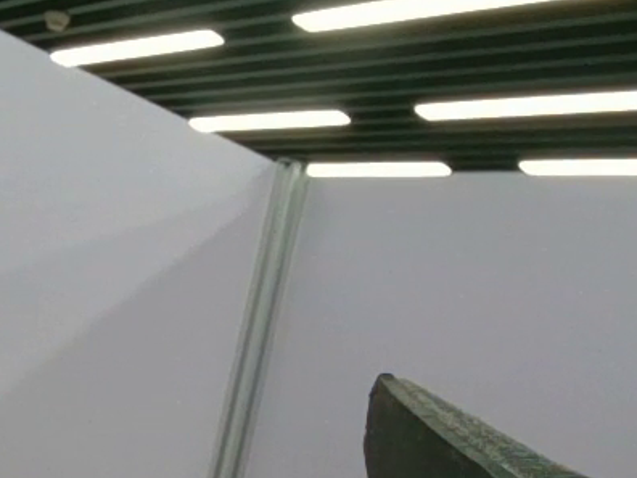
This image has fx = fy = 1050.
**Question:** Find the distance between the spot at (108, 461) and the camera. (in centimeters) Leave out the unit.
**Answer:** 112.3

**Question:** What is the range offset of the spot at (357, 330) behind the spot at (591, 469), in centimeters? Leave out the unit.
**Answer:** 17.5

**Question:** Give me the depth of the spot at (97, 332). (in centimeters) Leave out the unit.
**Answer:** 109.9

